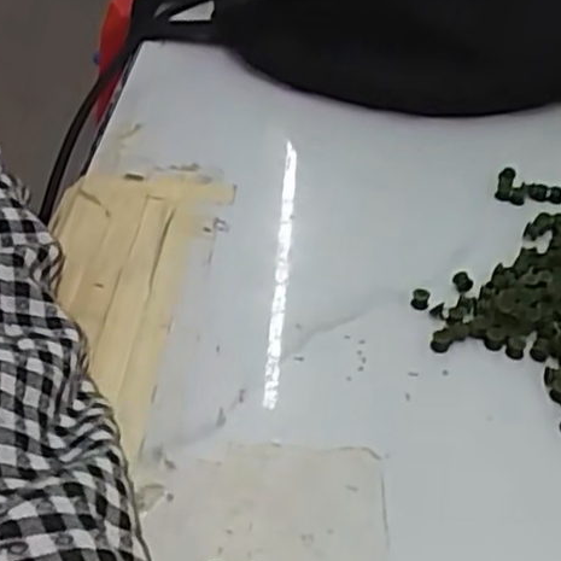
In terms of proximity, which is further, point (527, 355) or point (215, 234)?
point (215, 234)

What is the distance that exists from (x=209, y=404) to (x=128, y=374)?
3.5cm

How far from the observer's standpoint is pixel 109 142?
44.5cm

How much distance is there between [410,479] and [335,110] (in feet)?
0.818

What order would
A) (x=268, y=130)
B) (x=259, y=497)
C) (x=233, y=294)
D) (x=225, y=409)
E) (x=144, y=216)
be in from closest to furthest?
(x=259, y=497), (x=225, y=409), (x=233, y=294), (x=144, y=216), (x=268, y=130)

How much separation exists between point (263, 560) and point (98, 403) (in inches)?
2.84

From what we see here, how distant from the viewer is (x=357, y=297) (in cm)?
36.6

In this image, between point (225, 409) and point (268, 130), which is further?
point (268, 130)

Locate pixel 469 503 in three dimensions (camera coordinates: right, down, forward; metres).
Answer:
(0.064, 0.076, 0.289)

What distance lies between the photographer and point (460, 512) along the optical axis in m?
0.286

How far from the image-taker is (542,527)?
0.932 ft

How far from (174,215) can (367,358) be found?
0.395ft

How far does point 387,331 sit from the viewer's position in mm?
351

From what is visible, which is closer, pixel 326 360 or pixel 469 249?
pixel 326 360

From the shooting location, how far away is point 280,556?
0.886 ft

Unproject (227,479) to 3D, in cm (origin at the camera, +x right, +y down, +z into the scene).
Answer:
(-1.8, 6.8, 29.2)

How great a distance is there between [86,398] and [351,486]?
0.317ft

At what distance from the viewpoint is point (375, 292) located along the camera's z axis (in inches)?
14.55

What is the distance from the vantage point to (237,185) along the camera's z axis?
42.1 cm

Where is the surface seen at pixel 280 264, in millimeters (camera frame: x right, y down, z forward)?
(0, -7, 377)

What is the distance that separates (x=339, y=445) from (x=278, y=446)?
0.074ft

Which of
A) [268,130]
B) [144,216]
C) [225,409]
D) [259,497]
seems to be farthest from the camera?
[268,130]

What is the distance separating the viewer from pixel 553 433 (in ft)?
1.039
